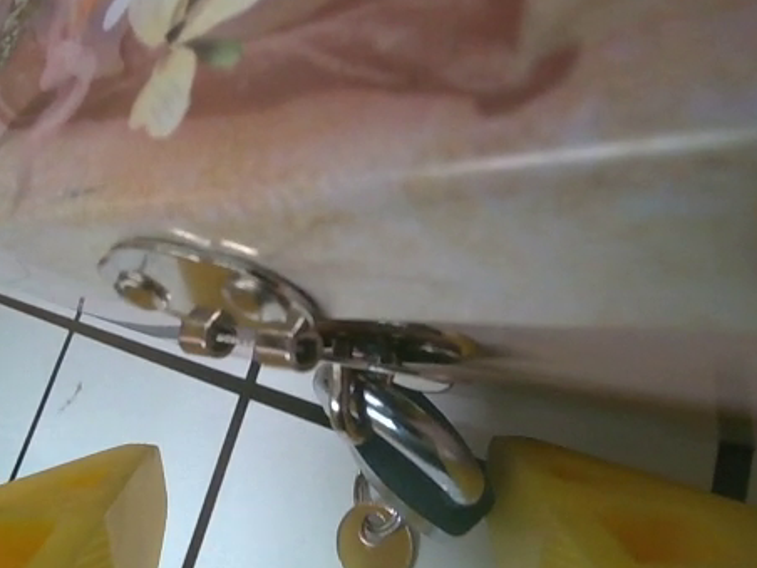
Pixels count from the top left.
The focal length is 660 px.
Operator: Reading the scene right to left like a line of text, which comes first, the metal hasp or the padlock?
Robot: the padlock
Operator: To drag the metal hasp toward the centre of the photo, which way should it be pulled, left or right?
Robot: right
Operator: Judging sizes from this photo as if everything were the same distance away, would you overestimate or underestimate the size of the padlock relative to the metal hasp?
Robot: underestimate
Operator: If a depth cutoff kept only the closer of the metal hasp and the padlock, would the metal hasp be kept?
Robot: yes
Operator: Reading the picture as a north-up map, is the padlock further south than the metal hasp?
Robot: yes
